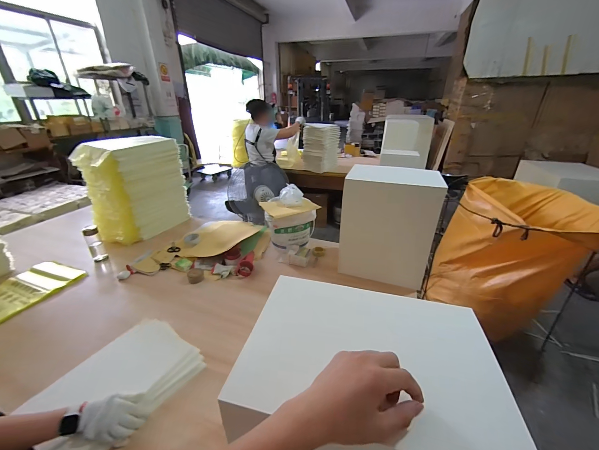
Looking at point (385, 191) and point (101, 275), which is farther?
point (101, 275)

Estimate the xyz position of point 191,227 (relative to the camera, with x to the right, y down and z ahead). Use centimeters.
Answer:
(-75.1, 1.5, 176.6)

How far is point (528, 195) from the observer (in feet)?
5.764

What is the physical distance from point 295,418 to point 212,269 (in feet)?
3.534

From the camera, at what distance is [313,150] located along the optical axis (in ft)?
8.834

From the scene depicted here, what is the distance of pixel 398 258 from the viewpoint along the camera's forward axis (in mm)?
1091

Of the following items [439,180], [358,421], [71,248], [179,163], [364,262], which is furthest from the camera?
[71,248]

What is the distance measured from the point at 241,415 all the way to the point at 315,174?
8.859 feet

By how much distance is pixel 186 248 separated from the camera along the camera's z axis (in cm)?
142.8

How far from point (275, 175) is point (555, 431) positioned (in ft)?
8.586

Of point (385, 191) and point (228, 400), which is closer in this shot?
point (228, 400)

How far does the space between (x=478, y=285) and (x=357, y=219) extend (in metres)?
1.109

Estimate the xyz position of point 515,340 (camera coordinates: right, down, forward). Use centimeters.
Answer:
(144.5, 77.1, 170.6)

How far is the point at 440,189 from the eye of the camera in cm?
91.5

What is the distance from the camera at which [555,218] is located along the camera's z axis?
1.612 m

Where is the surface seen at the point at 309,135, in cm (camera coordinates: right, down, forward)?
(10.6, -90.9, 259.9)

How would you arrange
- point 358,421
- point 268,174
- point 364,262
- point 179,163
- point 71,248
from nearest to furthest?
1. point 358,421
2. point 364,262
3. point 179,163
4. point 71,248
5. point 268,174

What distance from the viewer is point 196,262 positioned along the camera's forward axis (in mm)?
1317

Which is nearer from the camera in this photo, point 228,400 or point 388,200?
point 228,400

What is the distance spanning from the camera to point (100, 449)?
2.037 feet

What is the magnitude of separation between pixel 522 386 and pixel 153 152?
8.690ft

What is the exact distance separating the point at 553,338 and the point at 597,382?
307mm

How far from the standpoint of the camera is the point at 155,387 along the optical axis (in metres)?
0.728
